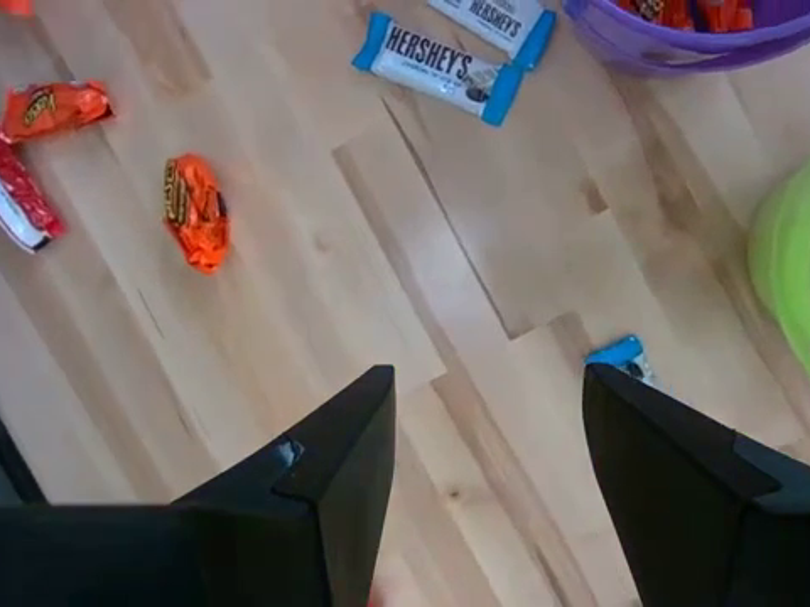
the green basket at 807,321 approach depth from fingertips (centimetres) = 10.0
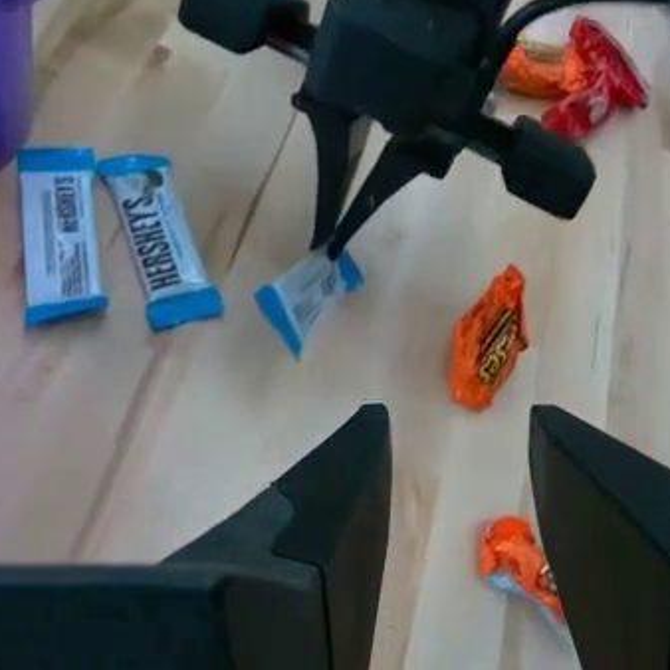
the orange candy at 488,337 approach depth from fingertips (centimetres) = 20.7
